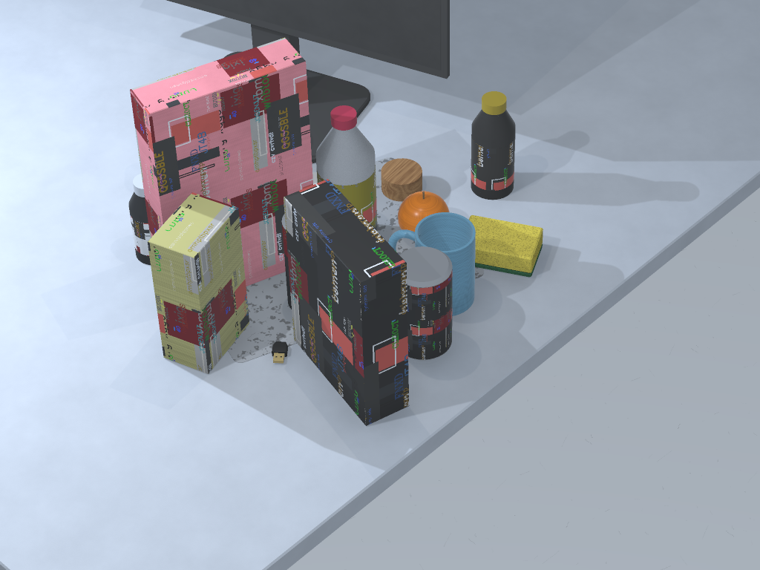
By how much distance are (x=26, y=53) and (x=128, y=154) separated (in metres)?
0.275

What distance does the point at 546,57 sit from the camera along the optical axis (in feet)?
8.612

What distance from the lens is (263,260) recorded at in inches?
90.34

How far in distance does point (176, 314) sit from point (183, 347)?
0.051m

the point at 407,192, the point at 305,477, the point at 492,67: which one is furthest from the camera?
the point at 492,67

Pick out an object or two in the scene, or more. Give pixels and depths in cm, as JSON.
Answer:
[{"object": "box", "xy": [348, 300], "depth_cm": 204.0}, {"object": "cylinder", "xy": [401, 179], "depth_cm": 240.3}]

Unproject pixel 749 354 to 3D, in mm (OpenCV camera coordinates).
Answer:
(586, 110, 3085)

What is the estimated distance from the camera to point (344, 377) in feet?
7.026

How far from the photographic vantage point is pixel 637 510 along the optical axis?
2.857m

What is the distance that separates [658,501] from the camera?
2.869 metres

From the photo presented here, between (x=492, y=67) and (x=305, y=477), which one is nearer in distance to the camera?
(x=305, y=477)

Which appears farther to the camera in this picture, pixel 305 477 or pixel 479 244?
pixel 479 244

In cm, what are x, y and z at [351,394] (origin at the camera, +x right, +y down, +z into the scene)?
(-3.1, 12.0, 214.1)

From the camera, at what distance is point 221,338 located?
7.233ft

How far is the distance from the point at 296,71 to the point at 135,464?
0.464 metres

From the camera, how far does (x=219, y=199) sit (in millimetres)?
2200

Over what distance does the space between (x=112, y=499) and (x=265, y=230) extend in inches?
15.04

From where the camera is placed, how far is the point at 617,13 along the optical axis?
2.695m
